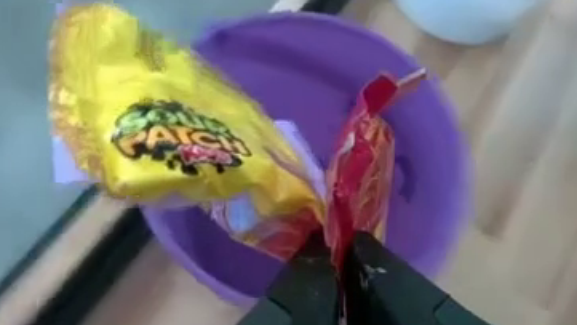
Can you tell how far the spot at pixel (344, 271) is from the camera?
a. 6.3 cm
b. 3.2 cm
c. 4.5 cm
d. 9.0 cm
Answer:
d
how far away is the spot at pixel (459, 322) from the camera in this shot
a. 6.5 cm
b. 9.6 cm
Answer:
a
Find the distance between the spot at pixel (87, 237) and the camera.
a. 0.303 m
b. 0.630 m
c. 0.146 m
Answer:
a
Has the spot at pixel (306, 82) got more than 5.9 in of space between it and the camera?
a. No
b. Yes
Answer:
b
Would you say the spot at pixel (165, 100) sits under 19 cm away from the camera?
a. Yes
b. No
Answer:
a
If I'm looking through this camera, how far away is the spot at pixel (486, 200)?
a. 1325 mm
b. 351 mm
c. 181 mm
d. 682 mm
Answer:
b
